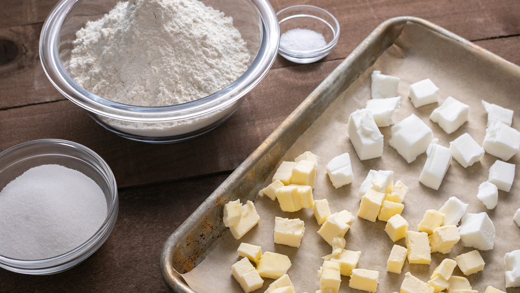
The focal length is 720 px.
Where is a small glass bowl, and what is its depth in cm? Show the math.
Location: (308, 23)
Edge pixels: (279, 11), (333, 48)
Size in pixels = √((333 − 279)² + (48 − 11)²) = 65 px
Real size ≈ 5.8 cm
Distance from the camera = focal length × real size / size in pixels = 720 × 5.8 / 65 = 64.2 cm
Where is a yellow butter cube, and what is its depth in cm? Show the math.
Location: (245, 220)
Edge pixels: (235, 238), (254, 205)
Size in pixels = √((254 − 235)² + (238 − 205)²) = 38 px
Real size ≈ 2.7 cm
Distance from the camera = focal length × real size / size in pixels = 720 × 2.7 / 38 = 51.2 cm
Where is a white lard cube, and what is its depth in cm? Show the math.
Location: (365, 135)
Edge pixels: (356, 110), (373, 158)
Size in pixels = √((373 − 356)² + (158 − 110)²) = 51 px
Real size ≈ 3.8 cm
Distance from the camera = focal length × real size / size in pixels = 720 × 3.8 / 51 = 53.6 cm
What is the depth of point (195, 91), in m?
0.53
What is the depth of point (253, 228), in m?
0.51
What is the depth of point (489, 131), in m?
0.55
